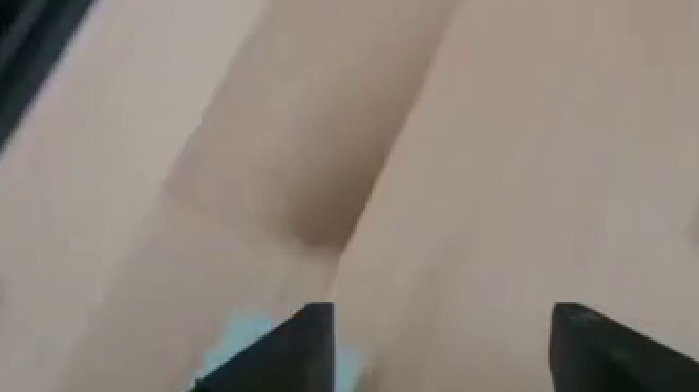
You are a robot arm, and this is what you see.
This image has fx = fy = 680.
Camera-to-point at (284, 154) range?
In camera coordinates, the point at (284, 154) has a depth of 16.0 centimeters.
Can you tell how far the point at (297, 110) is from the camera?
The point at (297, 110) sits 16.4 centimeters from the camera.
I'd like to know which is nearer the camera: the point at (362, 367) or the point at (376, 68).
Checking the point at (362, 367) against the point at (376, 68), the one with less depth is the point at (362, 367).
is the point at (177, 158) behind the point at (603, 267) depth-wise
Yes.
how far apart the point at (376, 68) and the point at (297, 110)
The distance from the point at (376, 68) to the point at (297, 110) is 2.2 centimeters.
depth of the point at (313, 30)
From where the picture was taken, the point at (313, 30) is about 17.0 centimeters away.
